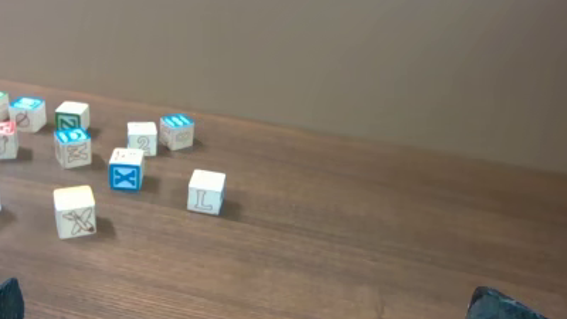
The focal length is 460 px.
Question: Which direction, left or right, do you sweep the pale cube at (x=74, y=199) to get it farther from the gripper, as the camera sees it?
Answer: left

Question: Moving the blue-faced cube at (x=125, y=163) which way, right or left, would make it more off-centre in the picture?
Answer: left

Question: Which way should the pale cube at (x=74, y=199) slide to get closer to the centre of the photo, right or left?
Answer: right

Question: From the viewpoint of someone looking back toward the camera, is the blue-faced cube at (x=125, y=163) on their left or right?
Answer: right

